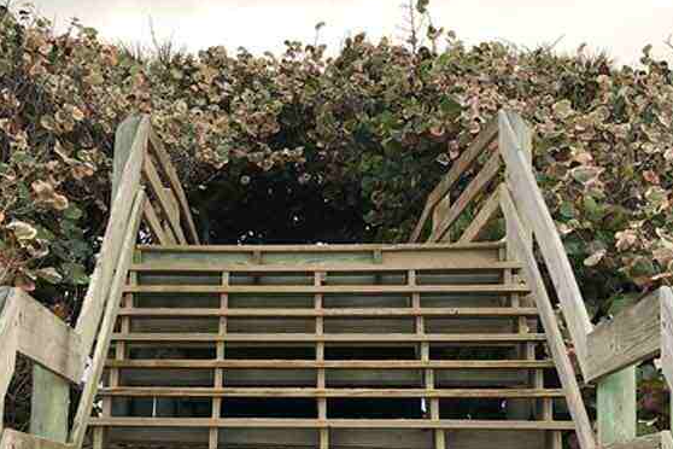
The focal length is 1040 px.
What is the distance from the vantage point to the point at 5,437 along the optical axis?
125 inches

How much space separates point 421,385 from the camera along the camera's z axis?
18.4 ft

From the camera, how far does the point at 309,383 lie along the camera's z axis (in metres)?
5.43

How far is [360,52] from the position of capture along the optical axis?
10276 mm

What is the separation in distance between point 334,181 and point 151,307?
4.61 metres

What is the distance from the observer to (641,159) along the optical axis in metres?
6.44

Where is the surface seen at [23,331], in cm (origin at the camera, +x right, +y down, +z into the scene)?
(-101, 34, 330)

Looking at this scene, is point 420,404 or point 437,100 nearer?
point 420,404

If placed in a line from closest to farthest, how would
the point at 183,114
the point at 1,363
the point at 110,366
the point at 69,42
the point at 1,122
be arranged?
the point at 1,363 < the point at 110,366 < the point at 1,122 < the point at 69,42 < the point at 183,114

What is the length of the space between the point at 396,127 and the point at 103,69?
2.45m

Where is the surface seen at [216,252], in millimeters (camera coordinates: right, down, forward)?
(-725, 174, 6245)

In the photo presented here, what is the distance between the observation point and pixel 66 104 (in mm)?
6790

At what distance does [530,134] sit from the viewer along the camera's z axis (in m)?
6.22

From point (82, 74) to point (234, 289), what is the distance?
2647 millimetres

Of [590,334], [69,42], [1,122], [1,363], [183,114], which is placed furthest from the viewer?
[183,114]

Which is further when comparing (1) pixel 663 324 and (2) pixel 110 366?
(2) pixel 110 366

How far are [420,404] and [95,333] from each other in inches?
104

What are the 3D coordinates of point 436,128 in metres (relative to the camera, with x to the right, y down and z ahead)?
(0.77, -0.73, 8.23)

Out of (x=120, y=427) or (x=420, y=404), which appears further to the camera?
(x=420, y=404)

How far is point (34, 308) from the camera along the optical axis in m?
3.41

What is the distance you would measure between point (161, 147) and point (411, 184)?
9.70ft

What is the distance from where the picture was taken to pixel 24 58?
697cm

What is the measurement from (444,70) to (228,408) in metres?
4.14
